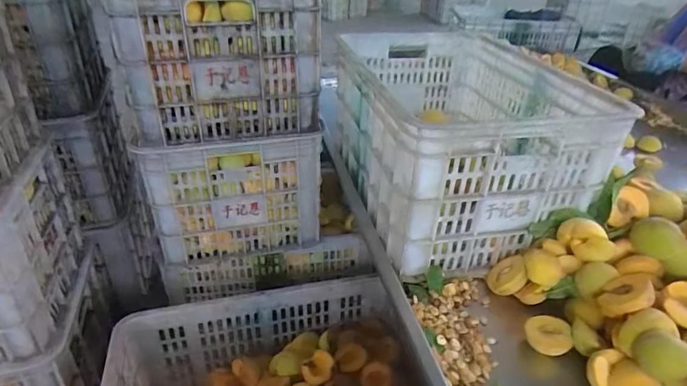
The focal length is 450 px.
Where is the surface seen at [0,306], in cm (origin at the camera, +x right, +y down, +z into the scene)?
(-49.8, 16.5, 64.9)

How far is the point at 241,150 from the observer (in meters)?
0.82

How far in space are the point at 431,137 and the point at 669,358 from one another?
0.37m

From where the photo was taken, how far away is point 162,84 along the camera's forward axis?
2.388 ft

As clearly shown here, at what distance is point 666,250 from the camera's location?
618mm

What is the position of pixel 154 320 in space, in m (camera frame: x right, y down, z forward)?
(-0.336, 0.227, 0.797)

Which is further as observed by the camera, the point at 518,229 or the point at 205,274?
the point at 205,274

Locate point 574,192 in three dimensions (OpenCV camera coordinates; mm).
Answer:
(349, -1, 676)

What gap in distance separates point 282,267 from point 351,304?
21.3 cm

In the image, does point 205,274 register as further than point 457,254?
Yes

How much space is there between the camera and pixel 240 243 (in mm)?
917

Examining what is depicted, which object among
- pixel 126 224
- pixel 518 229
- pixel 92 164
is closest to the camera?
pixel 518 229

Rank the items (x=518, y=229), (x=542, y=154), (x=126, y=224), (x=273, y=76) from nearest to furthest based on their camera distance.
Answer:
(x=542, y=154) → (x=518, y=229) → (x=273, y=76) → (x=126, y=224)

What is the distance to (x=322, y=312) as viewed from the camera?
0.90 metres

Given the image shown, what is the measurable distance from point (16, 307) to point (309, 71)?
1.987 ft

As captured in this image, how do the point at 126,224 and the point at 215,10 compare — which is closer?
the point at 215,10

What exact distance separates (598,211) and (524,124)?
23.2cm

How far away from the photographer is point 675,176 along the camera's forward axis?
103.0 centimetres

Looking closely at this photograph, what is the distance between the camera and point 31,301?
67.7 centimetres

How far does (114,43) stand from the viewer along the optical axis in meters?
0.69

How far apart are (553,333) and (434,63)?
0.65 meters

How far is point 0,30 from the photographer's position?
0.69 meters

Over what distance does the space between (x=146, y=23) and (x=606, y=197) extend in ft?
2.46
